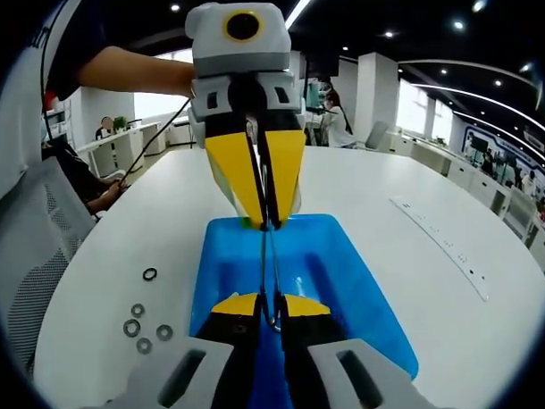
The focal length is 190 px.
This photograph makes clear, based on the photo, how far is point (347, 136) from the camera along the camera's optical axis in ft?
6.25

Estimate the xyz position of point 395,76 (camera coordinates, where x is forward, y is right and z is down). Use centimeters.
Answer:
(278.8, 271.2, -287.7)

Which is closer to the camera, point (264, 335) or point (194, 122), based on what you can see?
point (194, 122)

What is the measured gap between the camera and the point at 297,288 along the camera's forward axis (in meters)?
0.16

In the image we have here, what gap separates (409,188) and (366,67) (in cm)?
422.5

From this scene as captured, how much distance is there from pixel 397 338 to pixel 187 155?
657 mm

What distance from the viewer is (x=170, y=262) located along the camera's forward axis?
7.16 inches

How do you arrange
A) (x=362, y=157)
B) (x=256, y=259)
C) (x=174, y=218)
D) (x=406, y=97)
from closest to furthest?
(x=256, y=259) < (x=174, y=218) < (x=362, y=157) < (x=406, y=97)

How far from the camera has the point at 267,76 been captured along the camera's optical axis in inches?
4.87

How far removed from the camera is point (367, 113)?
3.32m

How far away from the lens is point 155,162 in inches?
117.01

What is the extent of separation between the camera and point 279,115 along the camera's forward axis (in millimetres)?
104

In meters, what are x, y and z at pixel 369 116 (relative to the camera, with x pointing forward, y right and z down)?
(3.294, 2.034, -1.870)

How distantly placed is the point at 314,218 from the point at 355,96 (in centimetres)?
484.3

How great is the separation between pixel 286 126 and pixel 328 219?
0.362 ft

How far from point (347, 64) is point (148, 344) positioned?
203.26 inches

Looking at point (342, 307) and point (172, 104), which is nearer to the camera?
point (342, 307)

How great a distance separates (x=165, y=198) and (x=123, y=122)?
12.143ft

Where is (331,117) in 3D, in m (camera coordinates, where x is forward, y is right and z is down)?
(1.794, 0.620, -0.932)

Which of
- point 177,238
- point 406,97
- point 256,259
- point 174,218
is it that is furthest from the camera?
point 406,97

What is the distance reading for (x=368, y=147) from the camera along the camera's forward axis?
75.99 inches

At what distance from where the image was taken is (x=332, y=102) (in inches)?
69.54
